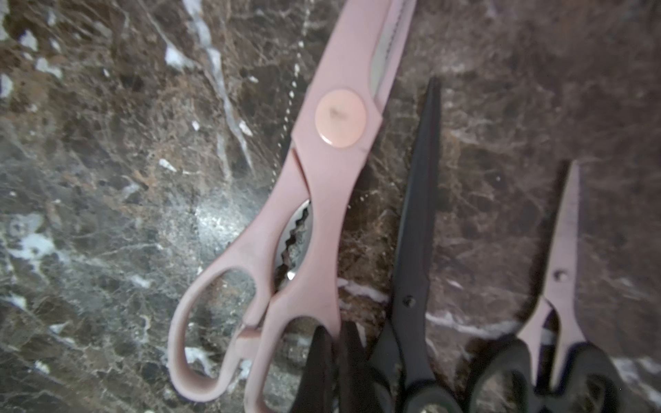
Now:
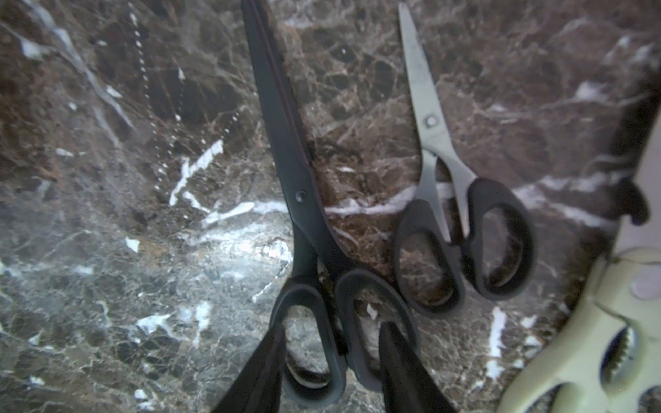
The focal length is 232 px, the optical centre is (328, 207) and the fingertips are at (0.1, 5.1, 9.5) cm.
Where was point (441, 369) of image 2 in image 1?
out of view
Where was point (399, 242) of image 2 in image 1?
[487, 374]
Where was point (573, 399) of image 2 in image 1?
out of view
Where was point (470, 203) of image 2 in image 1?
[569, 361]
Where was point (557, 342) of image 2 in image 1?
out of view
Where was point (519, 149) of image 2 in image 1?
[631, 325]
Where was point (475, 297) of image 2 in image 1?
out of view
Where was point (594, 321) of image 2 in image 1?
out of view
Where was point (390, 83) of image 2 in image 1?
[531, 223]
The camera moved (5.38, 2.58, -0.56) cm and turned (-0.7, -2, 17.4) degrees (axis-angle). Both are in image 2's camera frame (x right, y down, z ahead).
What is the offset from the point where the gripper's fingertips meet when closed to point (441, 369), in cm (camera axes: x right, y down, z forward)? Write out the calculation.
Same point in image 1: out of view, so can't triangulate
Depth ≈ 11.9 cm
Right of the camera ≈ 5.8 cm
Down from the camera ≈ 7.8 cm
Offset = (right, down, depth) - fingertips = (5.8, 7.8, 11.9) - (0.1, 5.1, 9.5) = (5.7, 2.7, 2.4) cm
If I closed now, would that point be between the fingertips? no
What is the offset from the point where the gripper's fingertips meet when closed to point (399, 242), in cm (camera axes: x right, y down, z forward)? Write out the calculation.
Same point in image 1: (487, 374)
Lens distortion: small
Without the rotation = (487, 374) rotated by (0.7, 2, -17.4) degrees = (542, 317)
Shift in x = 542 - 399 = 143 px
Pixels from centre = 542 - 328 = 214 px
Depth = (focal length * move right - pixels from centre * move ahead) / shift = (232 * 5.38 - 214 * (-0.56)) / 143 = (1248.16 - (-119.84)) / 143 = 1368 / 143 = 9.6 cm
Right of the camera = (x - centre x) * depth / focal length = (399 - 328) * 9.6 / 232 = 2.9 cm
Down from the camera = (y - centre y) * depth / focal length = (242 - 207) * 9.6 / 232 = 1.4 cm
Offset = (right, down, depth) - fingertips = (2.9, 1.4, 9.6) - (0.1, 5.1, 9.5) = (2.8, -3.7, 0.1) cm
If I closed now, would that point be between the fingertips? no
